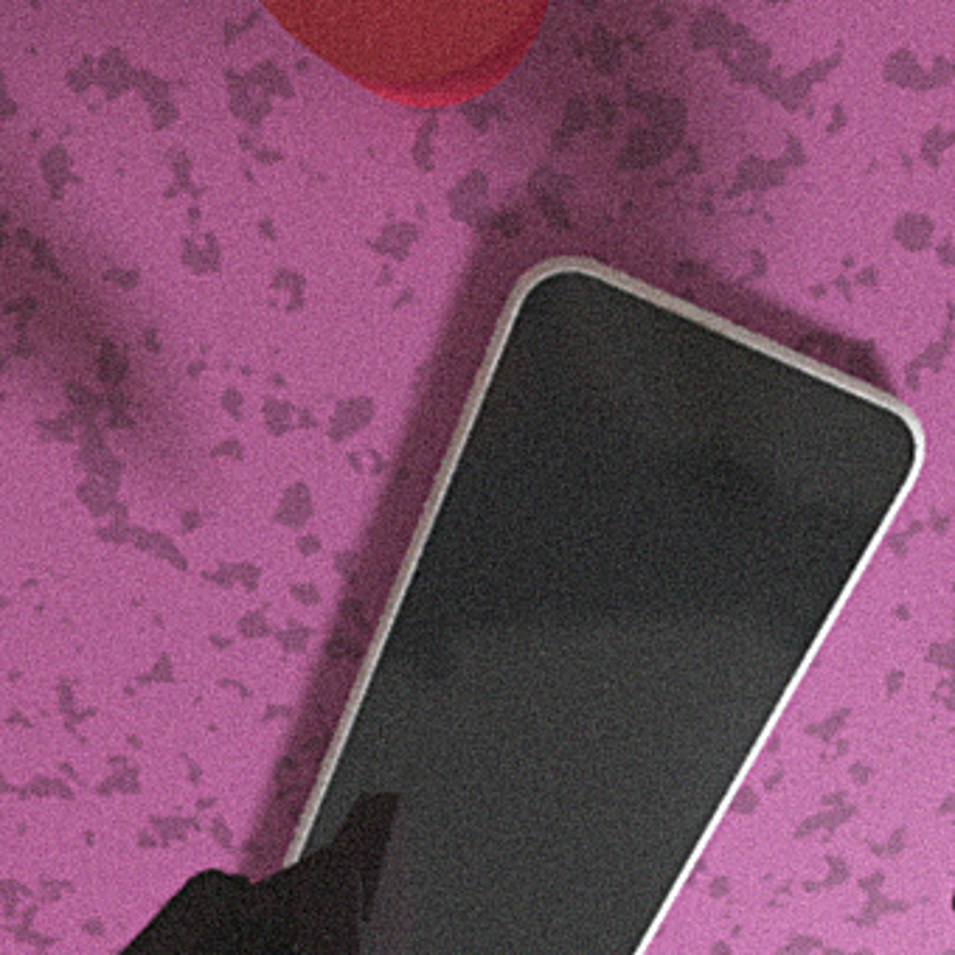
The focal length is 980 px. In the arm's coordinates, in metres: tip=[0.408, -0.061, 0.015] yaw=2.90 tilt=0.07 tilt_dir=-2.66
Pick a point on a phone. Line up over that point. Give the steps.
Phone: pixel (599, 636)
Where the gripper would land: (648, 716)
Error right in the image ≈ -0.009 m
Error up in the image ≈ 0.017 m
Image right, in the arm's axes = (cos(yaw), sin(yaw)) = (cos(2.90), sin(2.90)) = (-0.971, 0.239)
Image up, in the arm's axes = (-sin(yaw), cos(yaw)) = (-0.239, -0.971)
Move = error right × image right + error up × image up = -0.009 × (-0.971, 0.239) + 0.017 × (-0.239, -0.971) = (0.005, -0.019) m
Goal = tip + move = (0.408, -0.061) + (0.005, -0.019) = (0.413, -0.080) m
Length of the move = √(0.005² + (-0.019)²) = 0.01965 m
Lined up before moving (within 0.02 m)? 0.01965 < 0.02, so yes
